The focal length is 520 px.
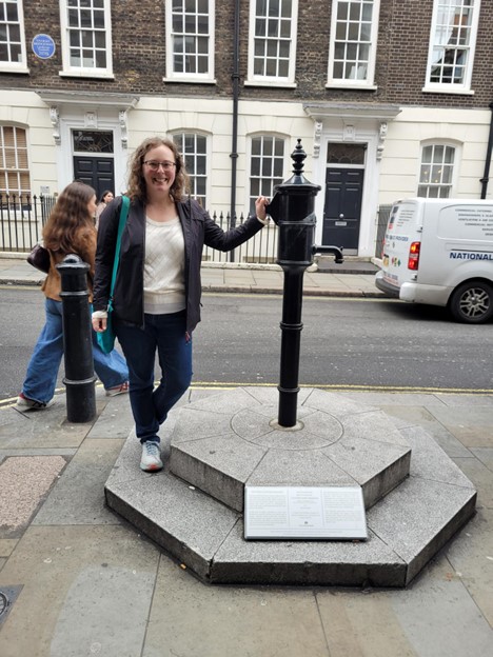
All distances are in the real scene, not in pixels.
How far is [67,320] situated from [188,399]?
1246mm

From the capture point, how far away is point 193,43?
1354 centimetres

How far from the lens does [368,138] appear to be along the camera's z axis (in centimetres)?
1407

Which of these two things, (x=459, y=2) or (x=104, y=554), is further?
(x=459, y=2)

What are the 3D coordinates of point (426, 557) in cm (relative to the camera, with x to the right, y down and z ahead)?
(84, 108, 245)

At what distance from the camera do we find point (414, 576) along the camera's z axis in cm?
238

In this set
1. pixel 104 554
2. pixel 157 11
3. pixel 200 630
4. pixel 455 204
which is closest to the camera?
pixel 200 630

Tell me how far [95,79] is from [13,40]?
230 cm

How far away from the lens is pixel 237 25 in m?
13.2

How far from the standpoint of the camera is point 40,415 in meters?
4.12

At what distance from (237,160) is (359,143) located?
3.37 m

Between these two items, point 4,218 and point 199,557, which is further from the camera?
point 4,218

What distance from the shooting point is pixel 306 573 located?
2.31 m

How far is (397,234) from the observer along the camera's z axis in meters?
8.98

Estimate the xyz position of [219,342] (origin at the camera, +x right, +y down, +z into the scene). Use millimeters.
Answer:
(-349, 185, 6777)

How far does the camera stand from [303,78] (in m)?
13.7

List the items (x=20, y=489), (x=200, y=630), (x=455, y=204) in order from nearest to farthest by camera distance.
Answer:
1. (x=200, y=630)
2. (x=20, y=489)
3. (x=455, y=204)

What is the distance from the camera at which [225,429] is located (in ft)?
10.4

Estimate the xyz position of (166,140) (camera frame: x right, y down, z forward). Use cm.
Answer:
(-42, -100, 277)

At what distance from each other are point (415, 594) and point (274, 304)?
7538 mm

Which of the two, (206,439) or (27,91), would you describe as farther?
(27,91)

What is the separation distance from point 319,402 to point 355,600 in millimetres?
1575

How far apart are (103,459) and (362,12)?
1420 centimetres
